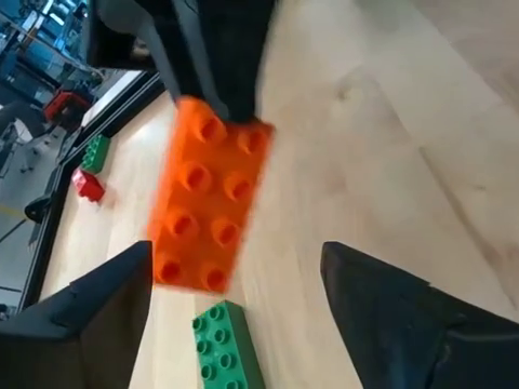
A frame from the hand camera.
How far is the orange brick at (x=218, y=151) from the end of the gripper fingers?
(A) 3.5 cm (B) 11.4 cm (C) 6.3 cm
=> (A) 3.5 cm
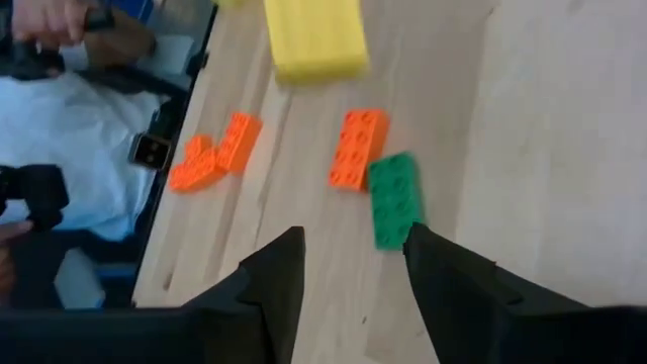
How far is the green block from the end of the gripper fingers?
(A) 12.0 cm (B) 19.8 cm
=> (A) 12.0 cm
